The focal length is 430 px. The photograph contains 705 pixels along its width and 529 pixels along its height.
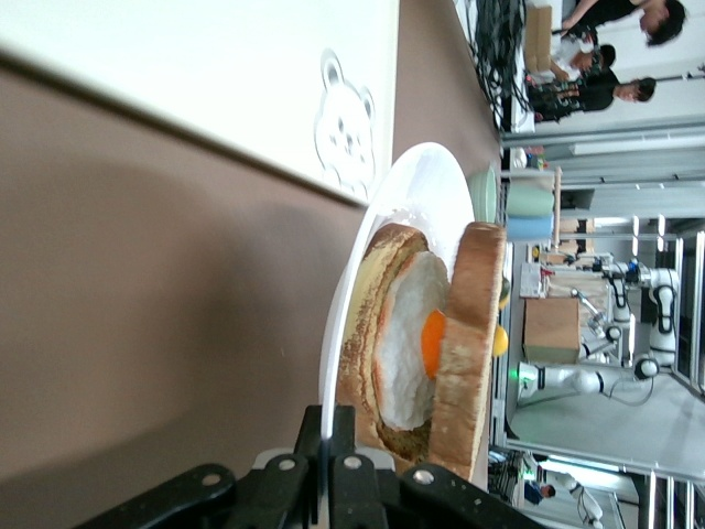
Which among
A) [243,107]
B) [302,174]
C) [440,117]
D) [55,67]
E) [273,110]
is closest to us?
[55,67]

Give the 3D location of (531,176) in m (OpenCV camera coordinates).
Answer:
(0.438, -0.232, 1.063)

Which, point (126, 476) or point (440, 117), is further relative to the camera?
point (440, 117)

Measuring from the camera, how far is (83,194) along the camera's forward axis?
16.2cm

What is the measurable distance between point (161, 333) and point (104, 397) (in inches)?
1.40

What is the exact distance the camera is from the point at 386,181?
17.0cm

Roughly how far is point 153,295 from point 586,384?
2572mm

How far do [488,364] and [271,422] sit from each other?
16.5 centimetres

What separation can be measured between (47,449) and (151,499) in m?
0.082

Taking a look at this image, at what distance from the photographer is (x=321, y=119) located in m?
0.318

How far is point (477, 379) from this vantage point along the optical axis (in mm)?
165

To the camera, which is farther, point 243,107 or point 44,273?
point 243,107

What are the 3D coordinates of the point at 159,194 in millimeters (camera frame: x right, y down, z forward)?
(-90, -34, 194)

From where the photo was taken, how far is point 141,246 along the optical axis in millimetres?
186

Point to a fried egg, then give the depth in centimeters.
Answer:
(413, 349), 18.8 centimeters

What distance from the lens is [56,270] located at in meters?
0.154

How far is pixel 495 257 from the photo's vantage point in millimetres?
173

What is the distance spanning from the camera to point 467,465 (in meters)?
0.170
